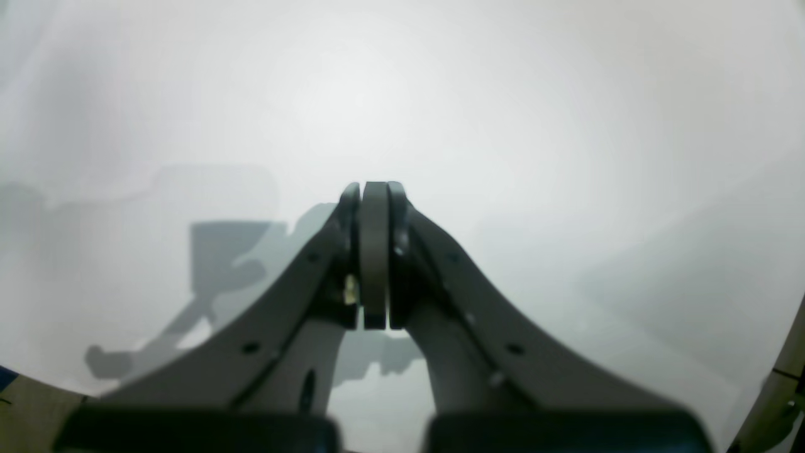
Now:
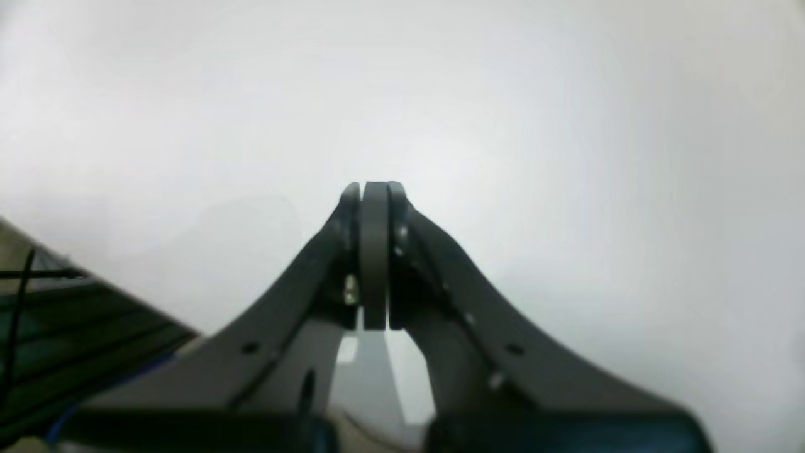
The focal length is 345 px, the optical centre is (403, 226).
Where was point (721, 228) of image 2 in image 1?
[525, 176]
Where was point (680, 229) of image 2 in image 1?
[486, 180]
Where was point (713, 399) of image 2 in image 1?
hidden
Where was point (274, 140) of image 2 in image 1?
out of view
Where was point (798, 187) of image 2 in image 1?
[601, 130]
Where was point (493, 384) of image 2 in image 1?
on the gripper
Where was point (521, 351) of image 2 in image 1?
on the gripper
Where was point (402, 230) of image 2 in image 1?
on the gripper
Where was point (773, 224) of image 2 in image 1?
[574, 168]
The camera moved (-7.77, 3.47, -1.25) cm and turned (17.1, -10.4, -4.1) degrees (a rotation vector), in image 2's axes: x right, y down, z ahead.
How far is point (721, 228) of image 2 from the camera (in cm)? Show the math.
In image 1: (525, 176)
Lens distortion: small
Corrected for the turn = (525, 176) rotated by (-17.1, 10.4, 4.1) degrees = (602, 292)
Disparity in x = 602 − 721 = -119 px
Pixels from centre = 602 − 403 = 199 px
Depth = (focal length × move right − pixels from centre × move ahead) / disparity = (345 × (-7.77) − 199 × (-1.25)) / (-119) = (-2680.65 − (-248.75)) / (-119) = -2431.9 / (-119) = 20.4 cm
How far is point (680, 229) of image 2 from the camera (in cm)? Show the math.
In image 1: (486, 180)
Lens distortion: small
Corrected for the turn = (486, 180) rotated by (-17.1, 10.4, 4.1) degrees = (557, 293)
Disparity in x = 557 − 680 = -123 px
Pixels from centre = 557 − 403 = 154 px
Depth = (focal length × move right − pixels from centre × move ahead) / disparity = (345 × (-7.77) − 154 × (-1.25)) / (-123) = (-2680.65 − (-192.5)) / (-123) = -2488.15 / (-123) = 20.2 cm
